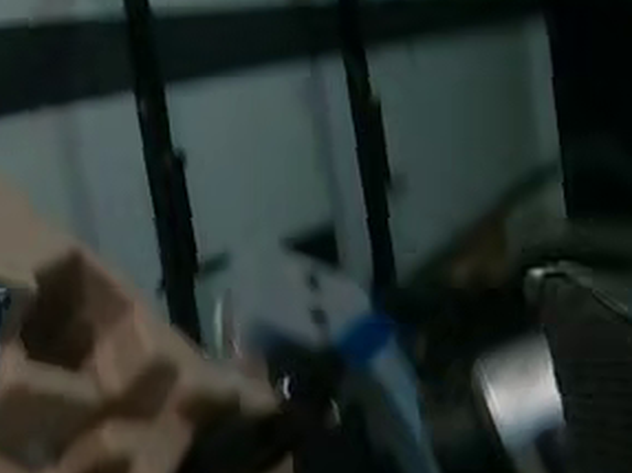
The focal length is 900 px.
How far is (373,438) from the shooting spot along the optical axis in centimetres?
32.1

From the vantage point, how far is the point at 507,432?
1.052ft

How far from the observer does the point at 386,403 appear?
0.321 meters

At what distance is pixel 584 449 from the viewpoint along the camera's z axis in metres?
0.102

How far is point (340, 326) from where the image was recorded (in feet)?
1.070

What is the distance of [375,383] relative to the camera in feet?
1.059

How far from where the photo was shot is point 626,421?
0.305 ft

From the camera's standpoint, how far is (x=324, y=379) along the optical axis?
32.5cm

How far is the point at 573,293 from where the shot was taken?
104 millimetres
